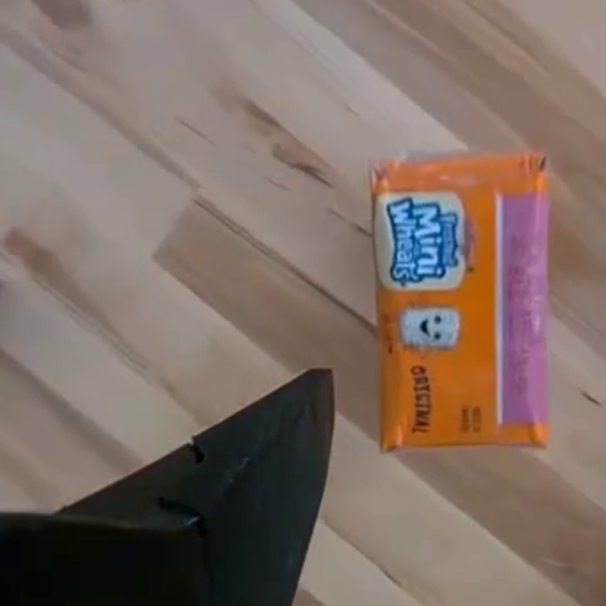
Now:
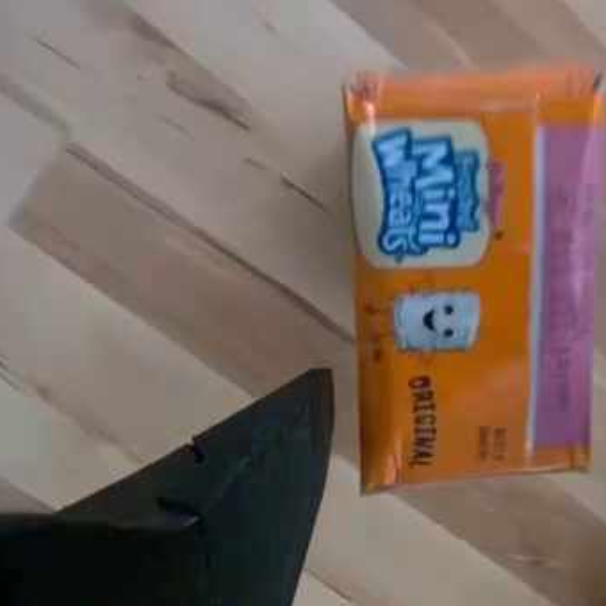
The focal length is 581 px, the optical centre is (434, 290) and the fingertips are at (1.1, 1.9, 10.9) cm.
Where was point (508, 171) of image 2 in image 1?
[478, 226]
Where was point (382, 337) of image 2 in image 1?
[393, 338]
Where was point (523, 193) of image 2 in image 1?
[488, 241]
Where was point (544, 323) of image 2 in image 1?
[506, 332]
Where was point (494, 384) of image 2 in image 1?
[471, 374]
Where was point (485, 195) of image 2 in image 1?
[462, 242]
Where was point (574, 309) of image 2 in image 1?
[528, 322]
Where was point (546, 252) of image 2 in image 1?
[505, 281]
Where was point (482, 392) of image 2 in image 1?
[463, 380]
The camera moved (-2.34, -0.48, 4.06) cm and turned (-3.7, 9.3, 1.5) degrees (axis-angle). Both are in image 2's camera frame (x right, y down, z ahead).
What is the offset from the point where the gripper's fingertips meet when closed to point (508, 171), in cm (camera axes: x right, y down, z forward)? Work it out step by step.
Same point in image 1: (478, 226)
Lens distortion: small
With the camera's turn undone = (478, 226) rotated by (3.7, -9.3, -1.5) degrees = (381, 188)
Shift in x = 381 - 508 = -127 px
Pixels from centre = 381 - 434 = -53 px
Depth = (focal length · move right - pixels from centre · move ahead) / shift = (581 · (-2.34) - (-53) · 4.06) / (-127) = (-1359.54 - (-215.18)) / (-127) = -1144.36 / (-127) = 9.0 cm
Right of the camera = (x - centre x) · depth / focal length = (508 - 434) · 9.0 / 581 = 1.1 cm
Down from the camera = (y - centre y) · depth / focal length = (171 - 290) · 9.0 / 581 = -1.8 cm
From the fingertips = (right, down, depth) - fingertips = (1.1, -1.8, 9.0) - (1.1, 1.9, 10.9) = (0.0, -3.7, -1.9) cm
Between the fingers? no
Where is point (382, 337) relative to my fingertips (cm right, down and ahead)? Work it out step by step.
Same point in image 1: (393, 338)
Lens distortion: small
With the camera's turn undone = (393, 338) rotated by (3.7, -9.3, -1.5) degrees = (297, 303)
Shift in x = 297 - 382 = -85 px
Pixels from centre = 297 - 434 = -137 px
Depth = (focal length · move right - pixels from centre · move ahead) / shift = (581 · (-2.34) - (-137) · 4.06) / (-85) = (-1359.54 - (-556.22)) / (-85) = -803.32 / (-85) = 9.5 cm
Right of the camera = (x - centre x) · depth / focal length = (382 - 434) · 9.5 / 581 = -0.9 cm
Down from the camera = (y - centre y) · depth / focal length = (337 - 290) · 9.5 / 581 = 0.8 cm
From the fingertips = (right, down, depth) - fingertips = (-0.9, 0.8, 9.5) - (1.1, 1.9, 10.9) = (-2.0, -1.1, -1.4) cm
Between the fingers? maybe
